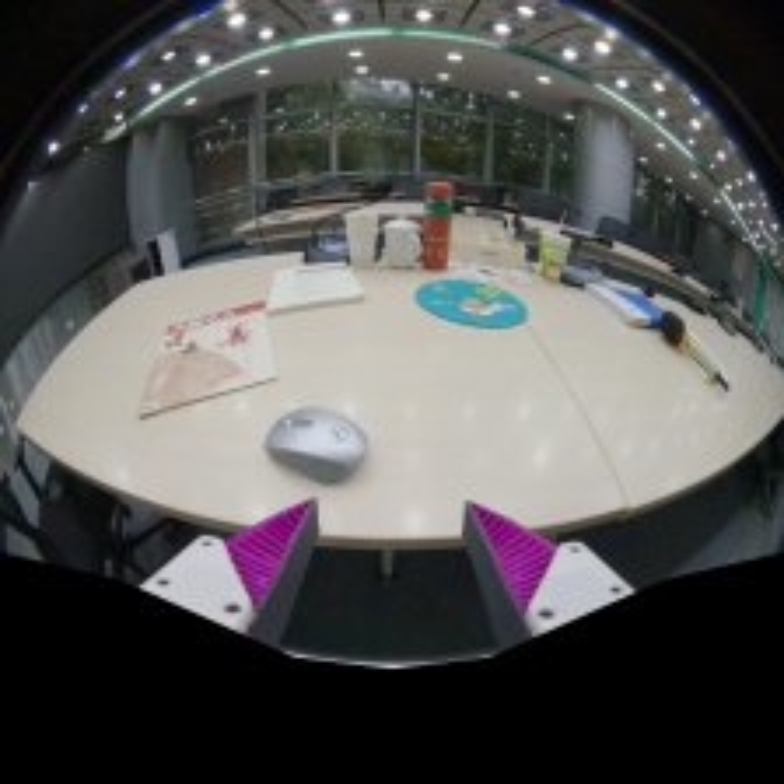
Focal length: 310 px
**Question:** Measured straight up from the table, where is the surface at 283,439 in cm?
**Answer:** 2.8 cm

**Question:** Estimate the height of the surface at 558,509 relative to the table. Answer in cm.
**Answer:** 0.0 cm

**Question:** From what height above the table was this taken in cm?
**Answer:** 22.8 cm

